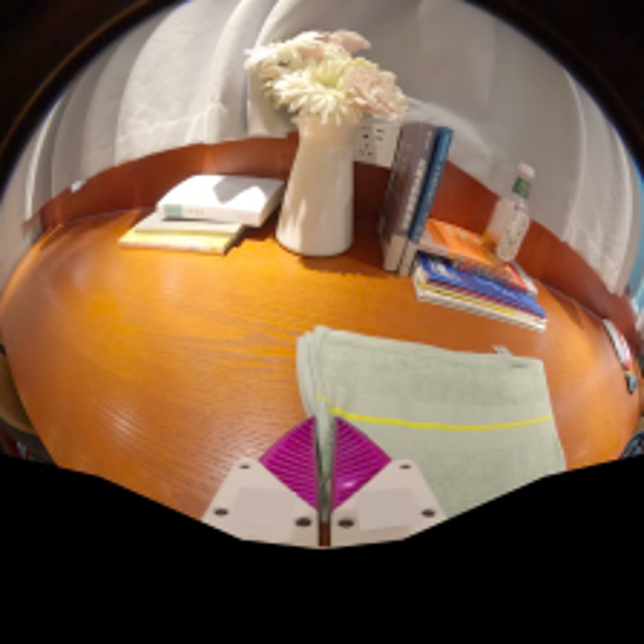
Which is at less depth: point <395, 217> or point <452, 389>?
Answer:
point <452, 389>
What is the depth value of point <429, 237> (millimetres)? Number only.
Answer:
386
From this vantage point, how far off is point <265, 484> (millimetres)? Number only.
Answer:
82
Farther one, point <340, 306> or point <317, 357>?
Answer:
point <340, 306>
